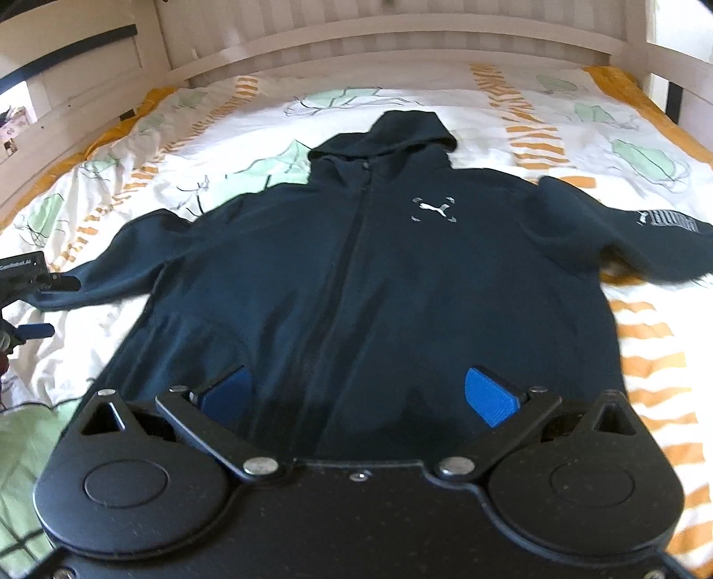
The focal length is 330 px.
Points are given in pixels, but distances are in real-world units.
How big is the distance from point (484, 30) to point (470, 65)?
0.177 m

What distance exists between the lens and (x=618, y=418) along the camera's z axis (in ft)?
0.216

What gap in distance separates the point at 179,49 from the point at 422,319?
1582mm

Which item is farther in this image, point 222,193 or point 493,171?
point 222,193

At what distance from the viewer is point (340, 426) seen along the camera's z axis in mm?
196

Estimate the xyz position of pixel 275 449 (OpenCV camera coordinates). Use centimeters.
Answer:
(-5.4, 9.9, 18.8)

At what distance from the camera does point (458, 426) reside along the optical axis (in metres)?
0.184

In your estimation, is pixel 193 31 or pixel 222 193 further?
pixel 193 31

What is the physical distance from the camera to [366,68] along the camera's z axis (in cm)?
93.1

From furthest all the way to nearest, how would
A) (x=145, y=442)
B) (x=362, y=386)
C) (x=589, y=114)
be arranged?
1. (x=589, y=114)
2. (x=362, y=386)
3. (x=145, y=442)

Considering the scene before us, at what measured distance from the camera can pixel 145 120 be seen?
87.2 cm

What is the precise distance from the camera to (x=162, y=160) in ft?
2.233

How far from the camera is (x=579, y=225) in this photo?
0.231 m

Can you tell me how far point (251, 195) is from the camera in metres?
0.445

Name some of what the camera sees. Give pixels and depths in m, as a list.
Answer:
- dark navy zip hoodie (357, 285): 0.282 m
- bedsheet (624, 134): 0.462 m

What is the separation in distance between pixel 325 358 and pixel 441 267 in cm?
12.7

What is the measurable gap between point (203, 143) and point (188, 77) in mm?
757

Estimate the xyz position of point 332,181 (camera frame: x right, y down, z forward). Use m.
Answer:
(-0.038, -0.147, 0.424)
